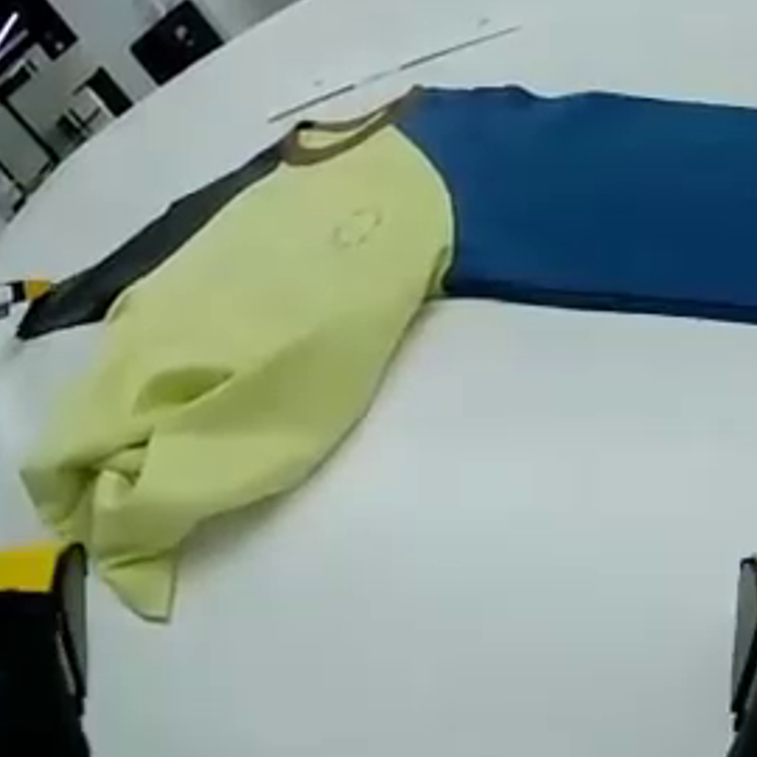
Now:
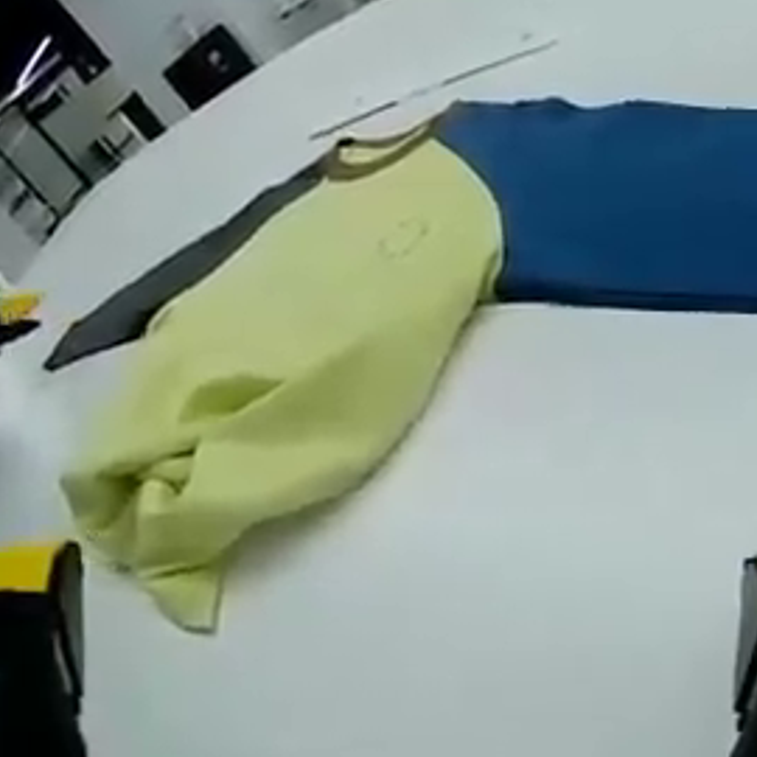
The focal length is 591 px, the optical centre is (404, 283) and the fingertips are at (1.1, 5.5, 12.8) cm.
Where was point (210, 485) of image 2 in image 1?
[162, 478]
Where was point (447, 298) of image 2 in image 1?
[397, 291]
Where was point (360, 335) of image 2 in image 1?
[312, 326]
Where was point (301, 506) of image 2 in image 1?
[253, 499]
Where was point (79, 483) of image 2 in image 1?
[39, 474]
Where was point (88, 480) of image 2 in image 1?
[47, 472]
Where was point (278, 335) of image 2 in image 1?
[234, 324]
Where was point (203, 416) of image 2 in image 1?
[157, 406]
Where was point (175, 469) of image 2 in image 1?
[129, 461]
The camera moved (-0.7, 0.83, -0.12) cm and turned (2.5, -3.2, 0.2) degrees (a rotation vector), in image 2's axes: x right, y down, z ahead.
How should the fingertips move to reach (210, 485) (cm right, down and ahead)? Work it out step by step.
In image 1: (162, 478)
Lens distortion: too large to triangulate
Depth ≈ 23.7 cm
Right of the camera ≈ -8.5 cm
Down from the camera ≈ 8.8 cm
Offset = (right, down, depth) - fingertips = (-8.5, 8.8, 23.7) - (1.1, 5.5, 12.8) = (-9.6, 3.3, 10.9) cm
Between the fingers? no
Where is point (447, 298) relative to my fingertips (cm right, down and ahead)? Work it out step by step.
In image 1: (397, 291)
Lens distortion: small
With the camera's turn undone = (397, 291) rotated by (-2.5, 3.2, -0.2) degrees = (430, 317)
Parallax in y = 317 - 298 = 19 px
Pixels from centre = 317 - 283 = 34 px
Depth = (focal length × move down - pixels from centre × move ahead) / parallax = (591 × 0.83 - 34 × (-0.12)) / 19 = (490.53 - (-4.08)) / 19 = 494.61 / 19 = 26.0 cm
Right of the camera = (x - centre x) × depth / focal length = (447 - 404) × 26.0 / 591 = 1.9 cm
Down from the camera = (y - centre y) × depth / focal length = (298 - 283) × 26.0 / 591 = 0.7 cm
Offset = (right, down, depth) - fingertips = (1.9, 0.7, 26.0) - (1.1, 5.5, 12.8) = (0.8, -4.8, 13.2) cm
Between the fingers? no
